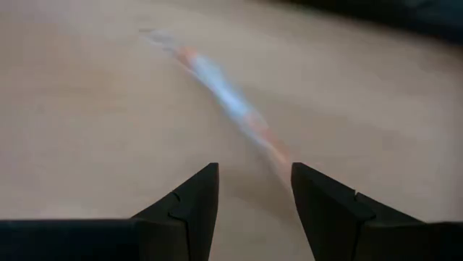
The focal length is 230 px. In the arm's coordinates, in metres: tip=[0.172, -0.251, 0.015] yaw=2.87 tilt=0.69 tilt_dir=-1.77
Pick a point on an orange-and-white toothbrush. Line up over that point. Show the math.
Orange-and-white toothbrush: at (228, 98)
Going straight down, the gripper lands at: (254, 174)
Offset right in the picture ≈ -0.014 m
Offset up in the picture ≈ 0.043 m
Picture right, in the arm's axes = (cos(yaw), sin(yaw)) = (cos(2.87), sin(2.87)) = (-0.963, 0.268)
Picture up, in the arm's axes = (-sin(yaw), cos(yaw)) = (-0.268, -0.963)
Move = offset right × picture right + offset up × picture up = -0.014 × (-0.963, 0.268) + 0.043 × (-0.268, -0.963) = (0.002, -0.045) m
New position = tip + move = (0.172, -0.251) + (0.002, -0.045) = (0.174, -0.296) m
Distance to move = √(0.002² + (-0.045)²) = 0.045 m
Already lined up (within 0.02 m)? 0.045 ≥ 0.02, so no
